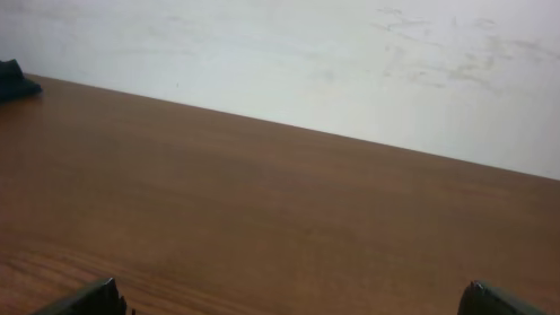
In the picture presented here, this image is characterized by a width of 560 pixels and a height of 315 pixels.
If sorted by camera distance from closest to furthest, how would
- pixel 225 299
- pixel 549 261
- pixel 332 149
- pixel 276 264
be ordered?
pixel 225 299 < pixel 276 264 < pixel 549 261 < pixel 332 149

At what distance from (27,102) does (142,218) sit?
38.8 cm

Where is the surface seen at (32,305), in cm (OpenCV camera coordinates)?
(-18.9, 11.3, 28.0)

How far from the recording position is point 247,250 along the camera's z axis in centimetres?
35.7

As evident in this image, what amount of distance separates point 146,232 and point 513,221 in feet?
1.420

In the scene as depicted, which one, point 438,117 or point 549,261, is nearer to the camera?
point 549,261

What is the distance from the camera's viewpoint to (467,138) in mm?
580

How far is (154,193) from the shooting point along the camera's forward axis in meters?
0.424

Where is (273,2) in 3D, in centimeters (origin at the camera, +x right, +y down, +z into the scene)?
(-0.9, -23.7, 56.5)

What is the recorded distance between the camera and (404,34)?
539mm

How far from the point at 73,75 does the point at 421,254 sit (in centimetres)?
68.5

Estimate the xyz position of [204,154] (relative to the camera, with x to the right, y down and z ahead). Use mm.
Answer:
(-105, -4, 518)

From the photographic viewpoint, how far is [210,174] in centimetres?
47.1

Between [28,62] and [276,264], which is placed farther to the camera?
[28,62]

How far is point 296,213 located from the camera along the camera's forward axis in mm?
416

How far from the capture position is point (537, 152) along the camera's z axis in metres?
0.564

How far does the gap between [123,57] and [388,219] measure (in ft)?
1.766

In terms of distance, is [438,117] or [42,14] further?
[42,14]

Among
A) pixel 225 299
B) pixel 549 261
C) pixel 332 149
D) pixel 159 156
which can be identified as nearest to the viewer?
pixel 225 299

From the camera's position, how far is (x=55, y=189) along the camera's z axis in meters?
0.412

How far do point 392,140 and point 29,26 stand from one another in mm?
688

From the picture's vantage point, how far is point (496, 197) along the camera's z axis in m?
0.496

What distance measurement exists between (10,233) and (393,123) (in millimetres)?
523
